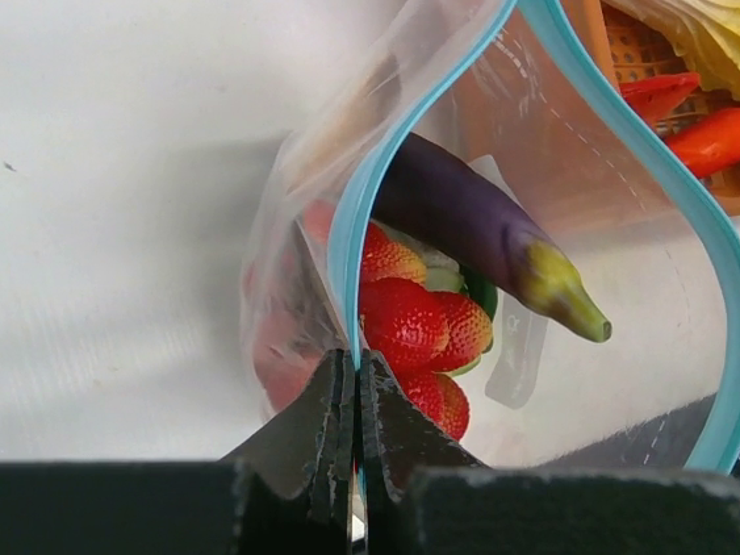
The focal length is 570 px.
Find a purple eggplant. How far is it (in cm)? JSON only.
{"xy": [440, 201], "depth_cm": 22.1}
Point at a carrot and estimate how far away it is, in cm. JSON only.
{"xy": [719, 141], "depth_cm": 43.8}
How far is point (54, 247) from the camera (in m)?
0.332
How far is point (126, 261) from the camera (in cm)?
34.4
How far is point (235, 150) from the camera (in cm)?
37.4
